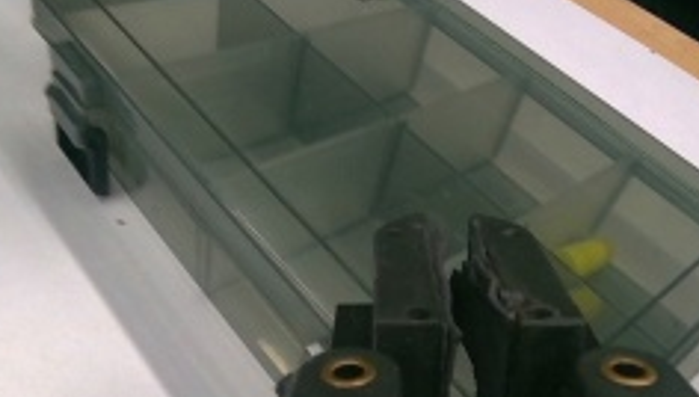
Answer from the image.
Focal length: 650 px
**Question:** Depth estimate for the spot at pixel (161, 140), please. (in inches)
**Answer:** The z-distance from the camera to the spot at pixel (161, 140) is 6.4 in.

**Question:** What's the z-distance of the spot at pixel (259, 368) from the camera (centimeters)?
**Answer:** The z-distance from the camera to the spot at pixel (259, 368) is 17.0 cm.

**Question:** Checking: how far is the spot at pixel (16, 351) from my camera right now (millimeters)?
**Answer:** The spot at pixel (16, 351) is at a depth of 163 mm.

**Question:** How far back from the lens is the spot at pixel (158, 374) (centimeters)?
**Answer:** The estimated depth of the spot at pixel (158, 374) from the camera is 16.4 cm.

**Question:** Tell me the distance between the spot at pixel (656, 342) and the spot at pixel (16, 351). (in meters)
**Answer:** A straight line from the spot at pixel (656, 342) to the spot at pixel (16, 351) would be 0.153 m long.

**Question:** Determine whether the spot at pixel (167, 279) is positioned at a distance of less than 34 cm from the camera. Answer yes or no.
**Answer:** yes

